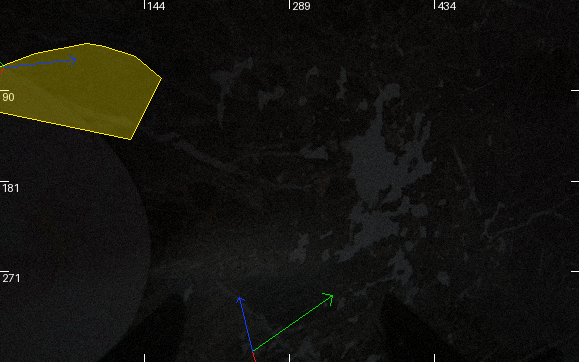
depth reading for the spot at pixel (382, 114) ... 175 mm.
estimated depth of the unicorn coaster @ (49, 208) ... 100 mm.
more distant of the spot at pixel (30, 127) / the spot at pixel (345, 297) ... The spot at pixel (345, 297).
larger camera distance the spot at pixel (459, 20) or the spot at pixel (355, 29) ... The spot at pixel (459, 20).
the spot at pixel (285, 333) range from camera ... 167 mm.
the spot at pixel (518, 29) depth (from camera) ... 226 mm.
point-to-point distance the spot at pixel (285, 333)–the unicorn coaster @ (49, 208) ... 166 mm.
